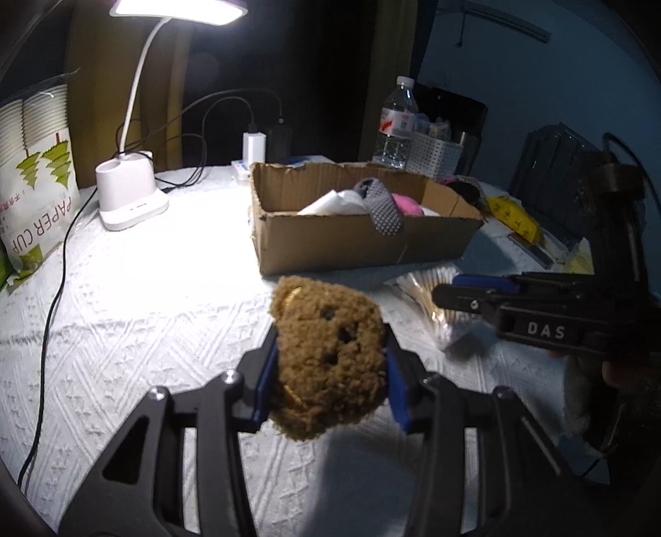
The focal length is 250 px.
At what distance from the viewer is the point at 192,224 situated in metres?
0.27

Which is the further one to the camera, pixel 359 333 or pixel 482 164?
pixel 482 164

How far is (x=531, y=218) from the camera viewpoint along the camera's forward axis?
1.306ft

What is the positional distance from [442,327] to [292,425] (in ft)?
0.49

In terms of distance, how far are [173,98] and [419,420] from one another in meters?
0.61

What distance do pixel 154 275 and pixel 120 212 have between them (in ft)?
0.49

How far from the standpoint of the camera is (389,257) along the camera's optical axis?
0.26 m

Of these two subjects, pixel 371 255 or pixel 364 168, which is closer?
pixel 371 255

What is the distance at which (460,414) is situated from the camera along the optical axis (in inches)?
2.22

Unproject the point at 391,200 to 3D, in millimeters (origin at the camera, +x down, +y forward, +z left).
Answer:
(-59, 214, -55)

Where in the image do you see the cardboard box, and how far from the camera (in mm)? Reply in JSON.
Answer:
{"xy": [364, 242], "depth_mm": 229}

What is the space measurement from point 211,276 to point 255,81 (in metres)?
0.78

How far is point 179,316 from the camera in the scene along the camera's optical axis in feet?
0.57

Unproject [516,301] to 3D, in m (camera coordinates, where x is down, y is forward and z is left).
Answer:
(0.018, 0.107, -0.101)

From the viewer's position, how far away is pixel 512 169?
1596 millimetres

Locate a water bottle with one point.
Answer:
(396, 123)

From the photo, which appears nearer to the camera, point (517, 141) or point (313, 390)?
point (313, 390)

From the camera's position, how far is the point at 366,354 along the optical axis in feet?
0.31

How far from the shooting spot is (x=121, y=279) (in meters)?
0.18
